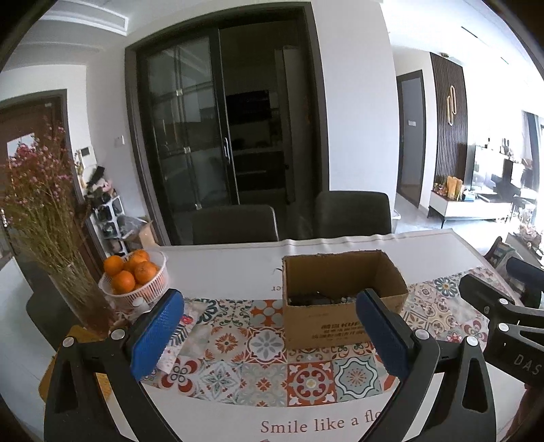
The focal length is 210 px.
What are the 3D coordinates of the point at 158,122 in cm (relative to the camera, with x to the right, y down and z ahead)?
(-94.5, -92.7, 142.1)

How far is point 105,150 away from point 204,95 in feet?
3.552

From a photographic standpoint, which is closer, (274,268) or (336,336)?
(336,336)

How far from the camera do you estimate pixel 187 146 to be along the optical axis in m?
1.536

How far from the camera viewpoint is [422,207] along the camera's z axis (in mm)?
2490

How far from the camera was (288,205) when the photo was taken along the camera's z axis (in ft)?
6.210

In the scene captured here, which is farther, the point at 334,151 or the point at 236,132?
the point at 236,132

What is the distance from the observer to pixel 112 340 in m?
0.061

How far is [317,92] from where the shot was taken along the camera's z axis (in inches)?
47.05

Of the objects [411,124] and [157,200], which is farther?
[411,124]

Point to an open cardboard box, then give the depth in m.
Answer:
(343, 323), 0.344 m

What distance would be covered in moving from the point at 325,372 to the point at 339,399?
0.227 feet

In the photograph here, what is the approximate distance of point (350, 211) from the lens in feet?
3.004

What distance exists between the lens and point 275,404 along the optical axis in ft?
0.957

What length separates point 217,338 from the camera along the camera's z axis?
44.2cm

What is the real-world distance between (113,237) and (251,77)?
2737 mm

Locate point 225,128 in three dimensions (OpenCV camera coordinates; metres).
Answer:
(-0.336, -0.793, 1.444)

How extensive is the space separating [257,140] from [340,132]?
212.8 cm
